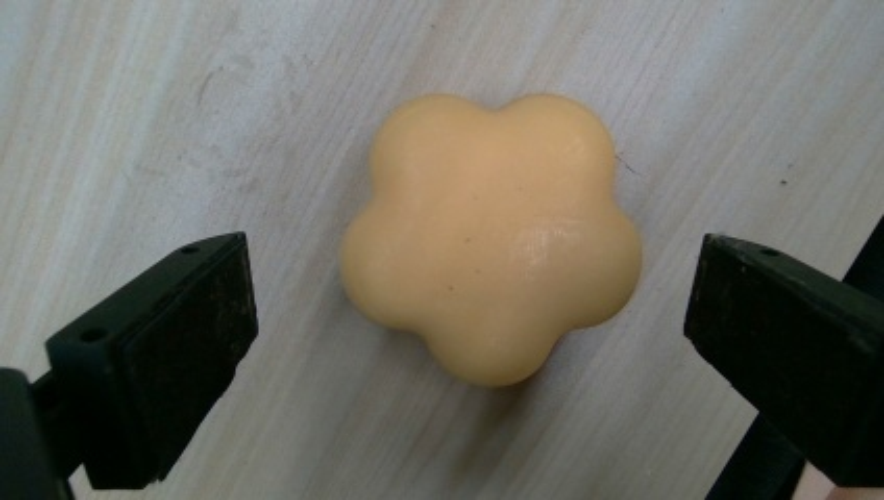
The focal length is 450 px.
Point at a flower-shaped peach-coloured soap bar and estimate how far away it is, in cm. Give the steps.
Position in the image: (493, 246)
Opposite edges: (345, 240), (639, 240)
Apparent size = 639 - 345 = 294 px
Actual size ~ 6.0 cm
Distance = focal length * actual size / apparent size = 450 * 6.0 / 294 = 9.2 cm
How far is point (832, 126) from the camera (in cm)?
11.9
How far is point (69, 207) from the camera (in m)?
0.120
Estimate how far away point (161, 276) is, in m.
0.072
